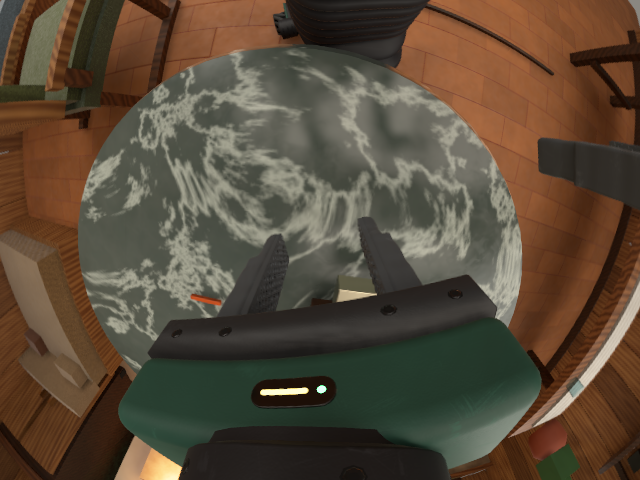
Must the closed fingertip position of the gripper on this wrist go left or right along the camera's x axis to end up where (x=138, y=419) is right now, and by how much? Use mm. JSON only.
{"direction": "left", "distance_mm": 48}

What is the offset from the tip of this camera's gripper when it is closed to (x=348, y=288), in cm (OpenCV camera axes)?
(3.8, 6.7, 15.2)

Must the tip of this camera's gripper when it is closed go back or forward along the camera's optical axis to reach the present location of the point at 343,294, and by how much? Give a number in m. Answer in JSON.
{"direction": "forward", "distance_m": 0.150}

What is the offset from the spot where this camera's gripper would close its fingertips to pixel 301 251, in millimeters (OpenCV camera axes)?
(-33, 20, 239)

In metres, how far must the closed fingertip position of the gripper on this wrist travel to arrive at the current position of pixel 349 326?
0.124

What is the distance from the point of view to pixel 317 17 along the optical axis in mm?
319

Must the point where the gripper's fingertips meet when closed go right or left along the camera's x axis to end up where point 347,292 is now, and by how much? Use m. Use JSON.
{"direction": "right", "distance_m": 0.036}

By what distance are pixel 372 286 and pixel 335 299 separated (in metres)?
0.057

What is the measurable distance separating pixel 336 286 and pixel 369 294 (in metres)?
0.053

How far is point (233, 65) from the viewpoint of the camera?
0.310 m

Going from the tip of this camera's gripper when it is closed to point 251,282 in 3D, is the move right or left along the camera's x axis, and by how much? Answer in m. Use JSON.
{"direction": "left", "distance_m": 0.036}

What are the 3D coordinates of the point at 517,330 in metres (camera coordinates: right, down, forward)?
(1.709, 0.783, 1.571)

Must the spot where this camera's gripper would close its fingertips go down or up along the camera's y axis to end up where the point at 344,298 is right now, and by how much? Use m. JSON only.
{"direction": "down", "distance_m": 0.081}

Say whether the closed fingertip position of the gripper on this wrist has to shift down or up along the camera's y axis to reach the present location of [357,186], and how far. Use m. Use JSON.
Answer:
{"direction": "up", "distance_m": 0.084}

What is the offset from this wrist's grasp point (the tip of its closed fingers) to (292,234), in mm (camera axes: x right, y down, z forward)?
(-48, -9, 228)

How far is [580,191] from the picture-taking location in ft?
3.634

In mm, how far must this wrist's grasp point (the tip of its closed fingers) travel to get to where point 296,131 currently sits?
237

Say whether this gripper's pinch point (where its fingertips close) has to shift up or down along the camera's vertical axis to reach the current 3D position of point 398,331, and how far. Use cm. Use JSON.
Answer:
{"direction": "down", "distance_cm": 2.3}

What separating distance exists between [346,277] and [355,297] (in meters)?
0.039

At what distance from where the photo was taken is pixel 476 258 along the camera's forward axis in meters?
0.424
